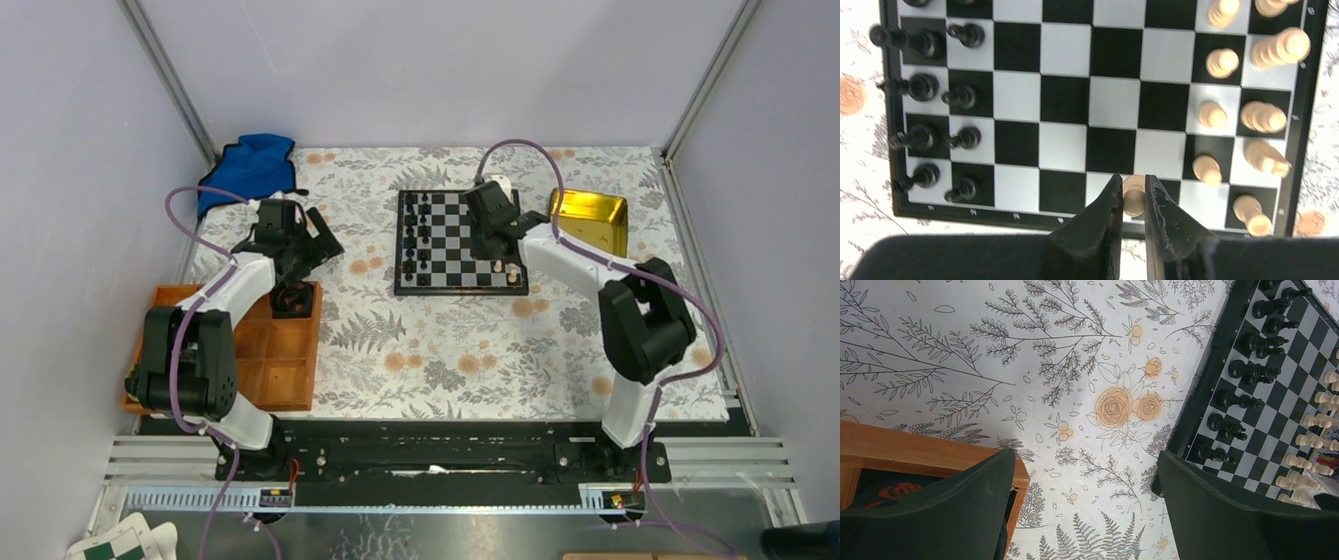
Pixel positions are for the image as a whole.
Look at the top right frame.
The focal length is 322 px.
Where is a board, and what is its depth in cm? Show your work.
Location: (1116, 101)
Edge pixels: (885, 98), (1312, 98)
Size in pixels = 1312 - 885 = 427 px
True size ≈ 28.1 cm
Depth = focal length * true size / size in pixels = 322 * 28.1 / 427 = 21.2 cm
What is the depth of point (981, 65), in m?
0.208
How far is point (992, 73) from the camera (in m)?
0.208
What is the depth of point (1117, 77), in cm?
20.4
